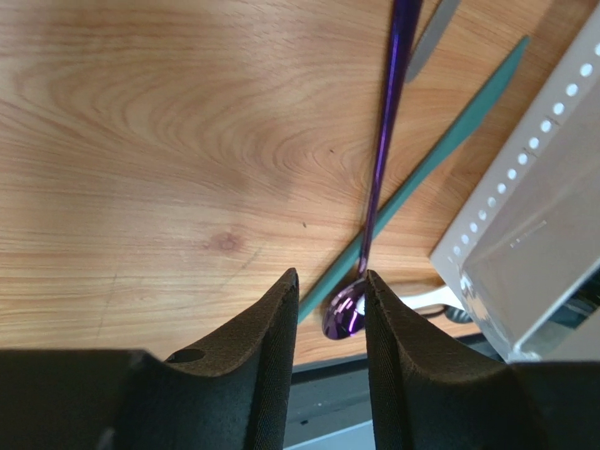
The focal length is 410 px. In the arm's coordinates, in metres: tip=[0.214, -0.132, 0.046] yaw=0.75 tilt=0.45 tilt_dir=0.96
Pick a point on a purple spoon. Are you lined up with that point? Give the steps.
Purple spoon: pixel (381, 160)
Spot straight below the gripper: (289, 208)
Gap right in the image ≈ 0.043 m
Gap up in the image ≈ 0.015 m
Image right, in the arm's axes = (cos(yaw), sin(yaw)) = (cos(0.75), sin(0.75)) = (0.732, 0.682)
Image up, in the arm's axes = (-sin(yaw), cos(yaw)) = (-0.682, 0.732)
Move = gap right × image right + gap up × image up = 0.043 × (0.732, 0.682) + 0.015 × (-0.682, 0.732) = (0.021, 0.040) m
Goal = tip + move = (0.214, -0.132) + (0.021, 0.040) = (0.235, -0.092) m
Length of the move = √(0.021² + 0.040²) = 0.045 m
Lined up (within 0.02 m)? 0.045 ≥ 0.02, so no
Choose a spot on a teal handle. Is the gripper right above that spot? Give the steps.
Teal handle: pixel (439, 150)
Spot straight below the gripper: (289, 208)
Gap right in the image ≈ 0.074 m
Gap up in the image ≈ 0.010 m
Image right, in the arm's axes = (cos(yaw), sin(yaw)) = (cos(0.75), sin(0.75)) = (0.732, 0.682)
Image up, in the arm's axes = (-sin(yaw), cos(yaw)) = (-0.682, 0.732)
Move = gap right × image right + gap up × image up = 0.074 × (0.732, 0.682) + 0.010 × (-0.682, 0.732) = (0.047, 0.058) m
Goal = tip + move = (0.214, -0.132) + (0.047, 0.058) = (0.261, -0.074) m
Length of the move = √(0.047² + 0.058²) = 0.075 m
Lined up (within 0.02 m)? 0.075 ≥ 0.02, so no
